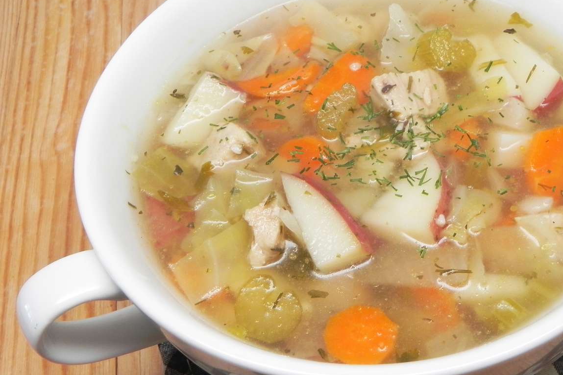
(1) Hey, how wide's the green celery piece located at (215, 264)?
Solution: 1.3 cm
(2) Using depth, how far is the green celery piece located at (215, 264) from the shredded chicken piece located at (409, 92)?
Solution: 6.1 cm
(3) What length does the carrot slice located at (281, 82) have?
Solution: 2.0 cm
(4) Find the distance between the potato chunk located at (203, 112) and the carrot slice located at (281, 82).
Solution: 2.1 cm
